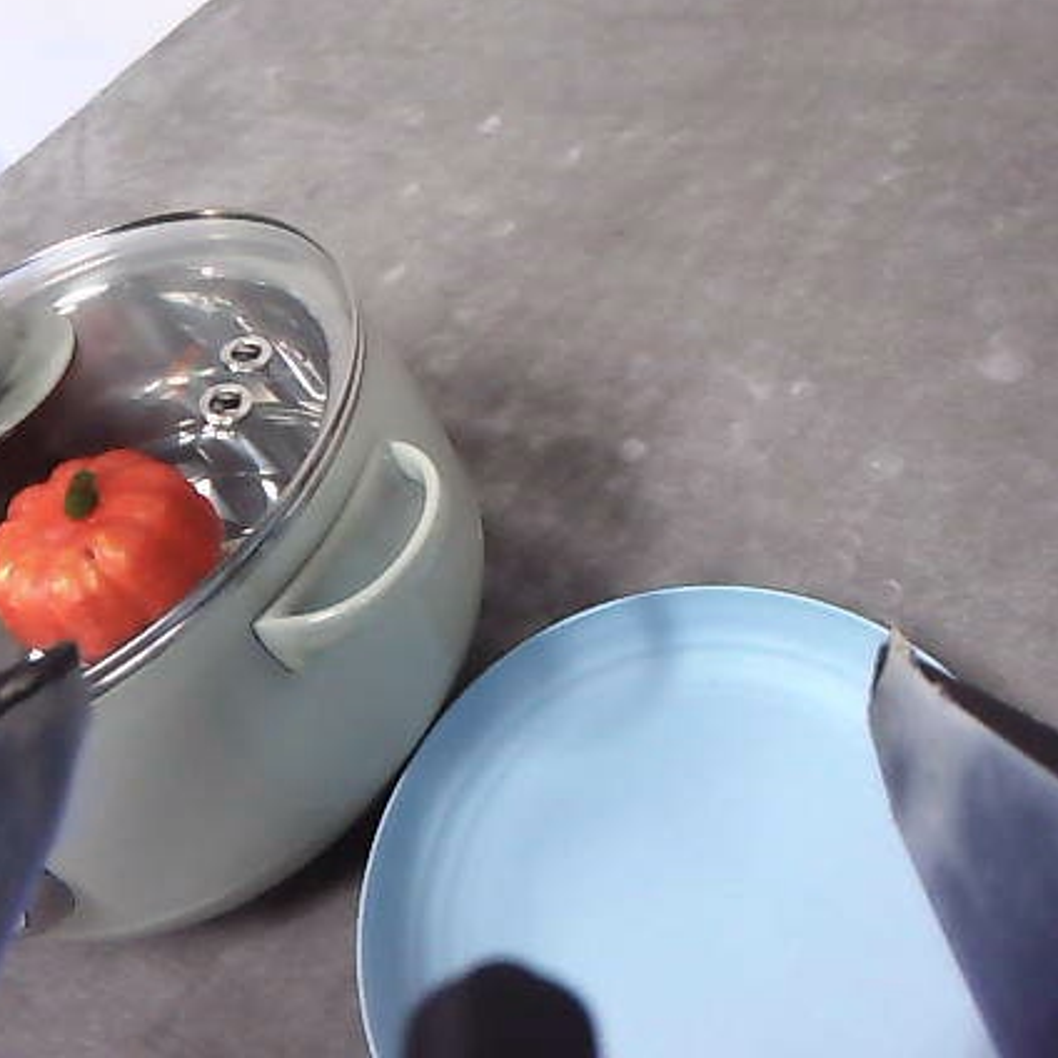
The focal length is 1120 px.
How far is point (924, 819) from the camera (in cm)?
11.7
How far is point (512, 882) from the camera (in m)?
0.361
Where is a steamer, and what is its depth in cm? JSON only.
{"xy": [293, 712], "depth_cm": 33.1}
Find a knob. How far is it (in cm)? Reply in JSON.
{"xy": [31, 368], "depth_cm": 36.2}
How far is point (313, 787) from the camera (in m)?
0.350
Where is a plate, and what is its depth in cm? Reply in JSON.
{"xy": [664, 809], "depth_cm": 36.1}
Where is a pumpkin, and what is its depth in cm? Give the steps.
Location: (103, 552)
Endpoints: (2, 620), (188, 481)
Size in the image = √((188 - 2)² + (620 - 481)²) = 232 px
Real size ≈ 7.8 cm
Distance = focal length · real size / size in the image = 1120 · 7.8 / 232 = 37.7 cm
